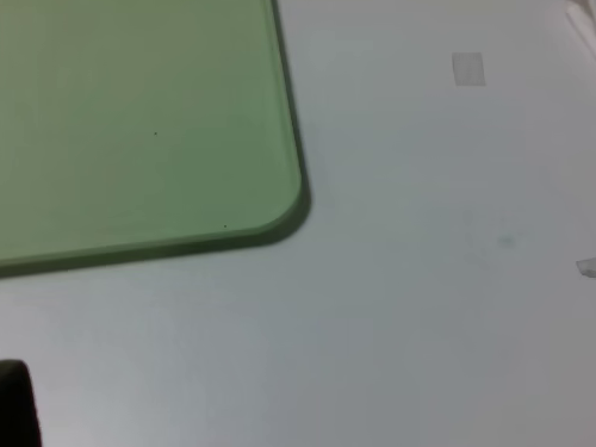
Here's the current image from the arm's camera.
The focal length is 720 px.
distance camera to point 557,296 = 38.9 cm
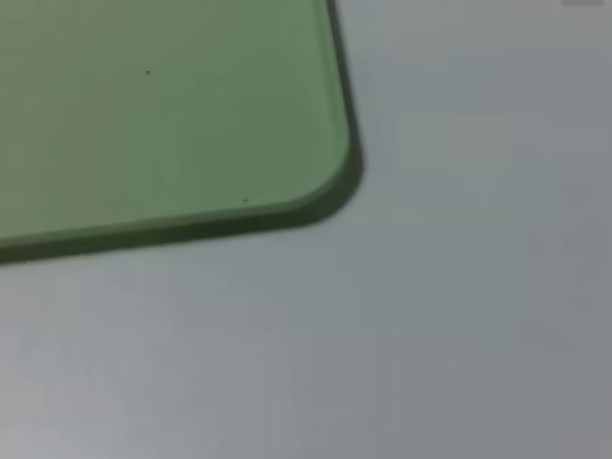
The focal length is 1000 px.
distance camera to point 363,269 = 39.8 cm
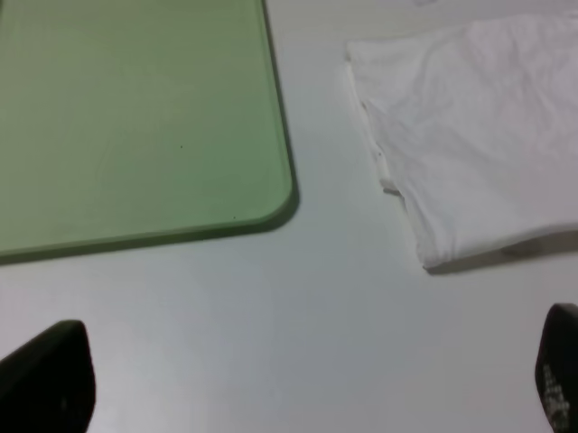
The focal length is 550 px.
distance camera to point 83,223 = 41.0 cm
